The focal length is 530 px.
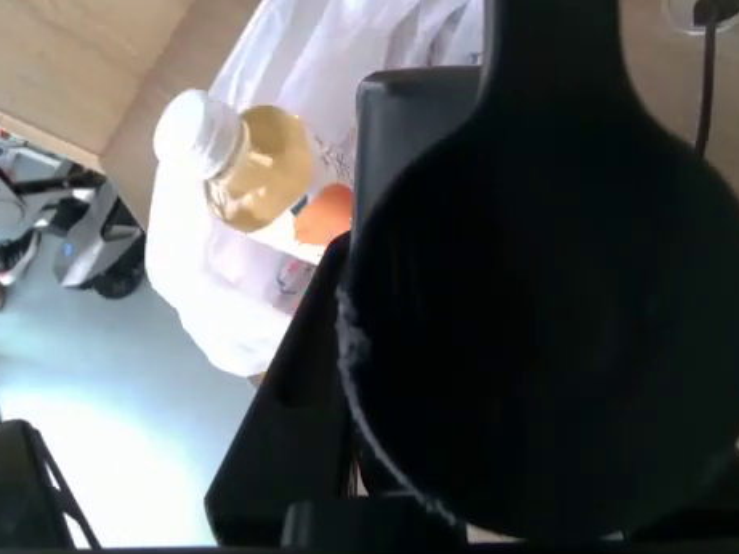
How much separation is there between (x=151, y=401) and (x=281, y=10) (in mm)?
1522

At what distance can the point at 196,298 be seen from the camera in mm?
355

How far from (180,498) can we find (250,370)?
1263mm

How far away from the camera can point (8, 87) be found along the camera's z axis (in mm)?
626

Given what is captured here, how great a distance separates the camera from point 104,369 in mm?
1849

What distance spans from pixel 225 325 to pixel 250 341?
0.023m

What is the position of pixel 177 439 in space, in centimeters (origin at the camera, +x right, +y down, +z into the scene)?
(-54.8, 46.6, 153.6)

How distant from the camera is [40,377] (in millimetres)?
2078

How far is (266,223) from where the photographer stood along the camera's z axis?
0.883 feet

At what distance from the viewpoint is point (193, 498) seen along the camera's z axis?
4.689 feet

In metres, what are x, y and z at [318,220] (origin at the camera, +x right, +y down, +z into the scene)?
(-0.027, -0.030, 0.281)

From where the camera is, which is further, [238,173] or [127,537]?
[127,537]

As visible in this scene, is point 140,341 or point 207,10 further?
point 140,341

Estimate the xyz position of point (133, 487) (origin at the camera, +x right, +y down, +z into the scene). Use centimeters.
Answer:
(-68.7, 61.8, 157.3)

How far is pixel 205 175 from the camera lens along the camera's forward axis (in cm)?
24.5

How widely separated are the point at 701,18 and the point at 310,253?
0.267 metres

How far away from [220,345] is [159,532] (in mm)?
1329

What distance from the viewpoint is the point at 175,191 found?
0.374m

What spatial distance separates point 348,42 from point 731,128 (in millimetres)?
269

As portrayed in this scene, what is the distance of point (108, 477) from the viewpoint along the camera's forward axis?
1.652m

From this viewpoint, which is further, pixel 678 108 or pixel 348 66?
pixel 348 66

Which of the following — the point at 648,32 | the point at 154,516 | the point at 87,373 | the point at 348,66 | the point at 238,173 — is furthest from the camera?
the point at 87,373

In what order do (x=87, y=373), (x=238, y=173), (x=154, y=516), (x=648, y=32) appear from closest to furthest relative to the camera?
1. (x=238, y=173)
2. (x=648, y=32)
3. (x=154, y=516)
4. (x=87, y=373)
